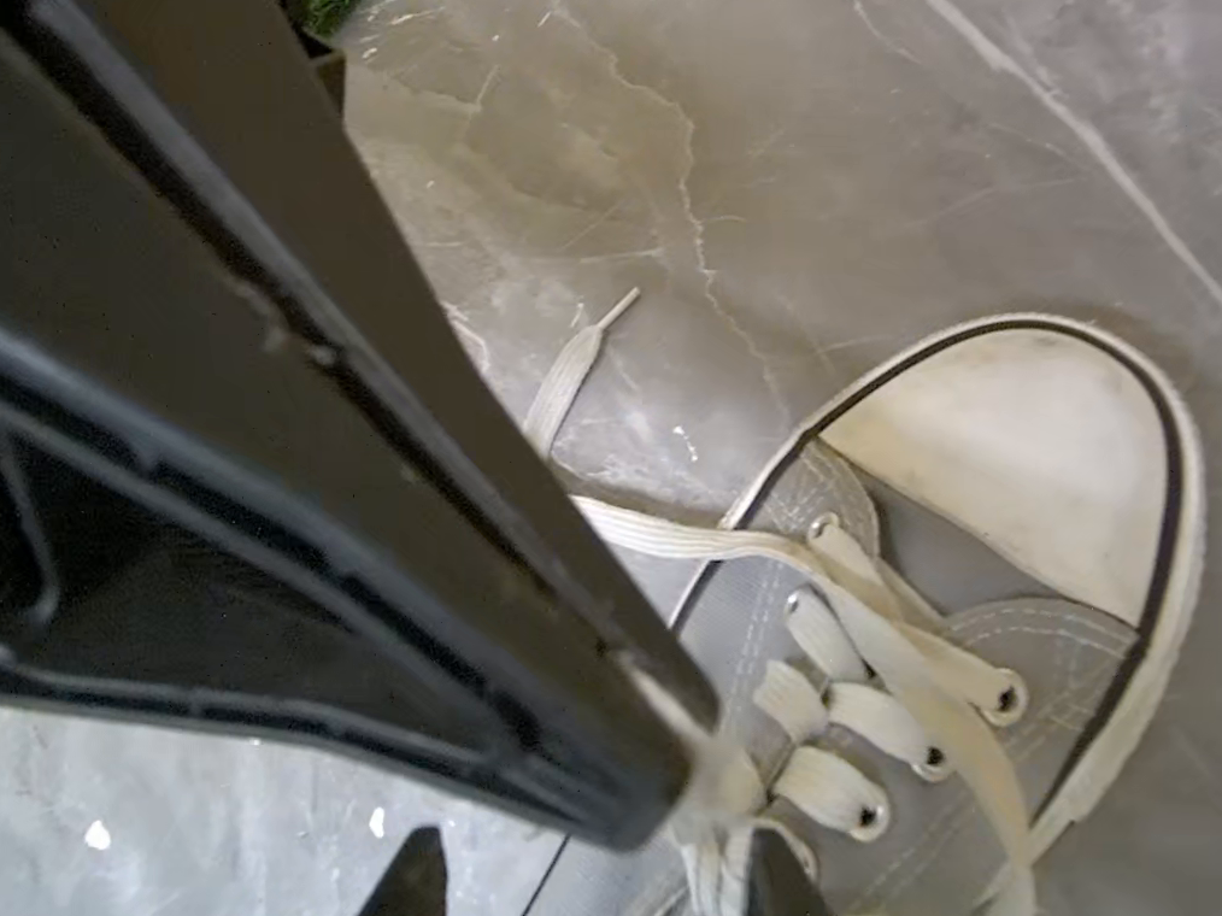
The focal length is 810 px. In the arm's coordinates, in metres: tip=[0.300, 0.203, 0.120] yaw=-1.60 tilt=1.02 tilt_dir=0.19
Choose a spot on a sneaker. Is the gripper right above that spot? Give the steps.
Sneaker: at (934, 610)
Going straight down, the gripper lands at: (698, 882)
Gap right in the picture ~ 0.048 m
Gap up in the picture ~ 0.044 m
Picture right, in the arm's axes = (cos(yaw), sin(yaw)) = (cos(-1.60), sin(-1.60)) = (-0.029, -1.000)
Picture up, in the arm's axes = (-sin(yaw), cos(yaw)) = (1.000, -0.029)
Move = gap right * picture right + gap up * picture up = 0.048 * (-0.029, -1.000) + 0.044 * (1.000, -0.029) = (0.043, -0.049) m
Goal = tip + move = (0.300, 0.203) + (0.043, -0.049) = (0.343, 0.154) m
Distance to move = sqrt(0.043**2 + (-0.049)**2) = 0.065 m
Lined up (within 0.02 m)? 0.065 >= 0.02, so no
